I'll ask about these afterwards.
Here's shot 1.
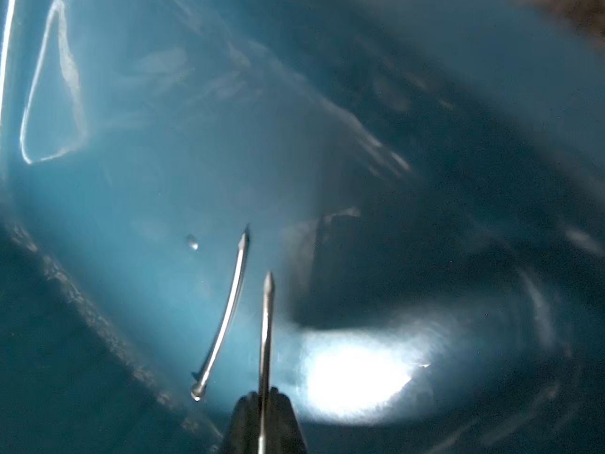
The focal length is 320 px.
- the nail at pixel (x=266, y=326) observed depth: 0.114 meters
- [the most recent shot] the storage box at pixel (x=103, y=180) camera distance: 0.119 meters
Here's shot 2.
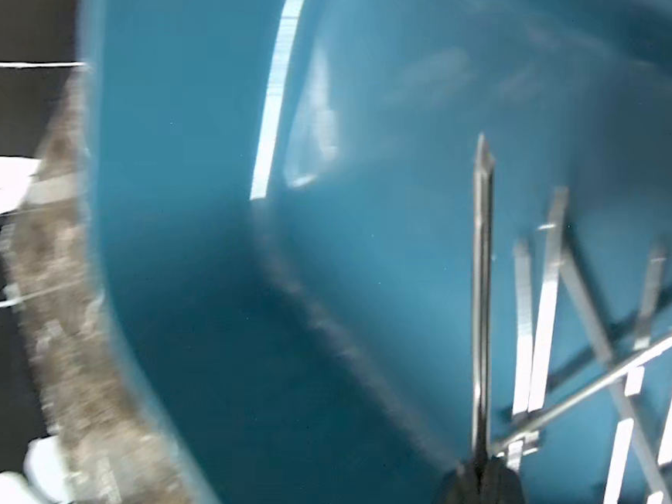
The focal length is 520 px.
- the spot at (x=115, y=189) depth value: 0.204 meters
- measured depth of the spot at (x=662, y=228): 0.110 meters
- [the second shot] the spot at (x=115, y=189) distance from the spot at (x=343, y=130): 0.080 meters
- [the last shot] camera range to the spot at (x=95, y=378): 0.481 meters
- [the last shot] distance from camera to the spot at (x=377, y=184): 0.183 meters
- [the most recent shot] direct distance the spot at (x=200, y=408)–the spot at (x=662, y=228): 0.154 meters
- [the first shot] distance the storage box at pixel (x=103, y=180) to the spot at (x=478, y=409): 0.148 meters
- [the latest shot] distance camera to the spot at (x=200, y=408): 0.194 meters
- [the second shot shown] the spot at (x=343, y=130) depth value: 0.191 meters
